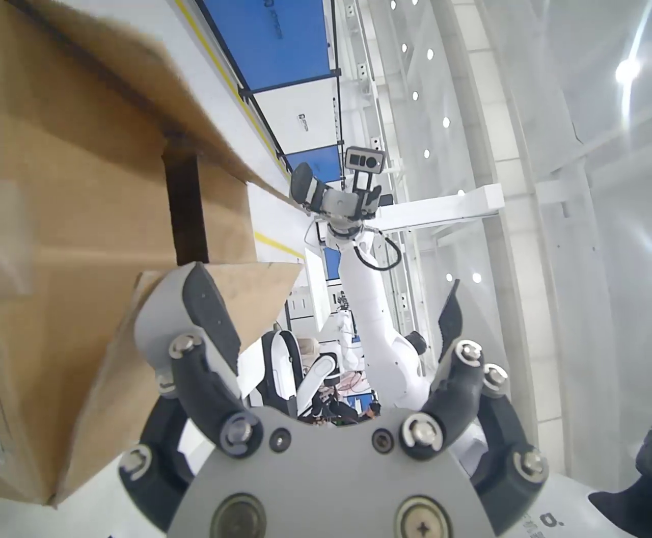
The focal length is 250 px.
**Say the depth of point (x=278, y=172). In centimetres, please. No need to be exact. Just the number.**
414

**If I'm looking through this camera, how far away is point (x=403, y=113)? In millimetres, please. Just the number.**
8122

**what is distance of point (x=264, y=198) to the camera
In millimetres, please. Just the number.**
3247

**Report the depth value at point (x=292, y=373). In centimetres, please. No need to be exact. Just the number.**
204

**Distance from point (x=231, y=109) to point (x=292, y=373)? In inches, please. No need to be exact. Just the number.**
105

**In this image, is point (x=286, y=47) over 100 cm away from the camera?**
Yes

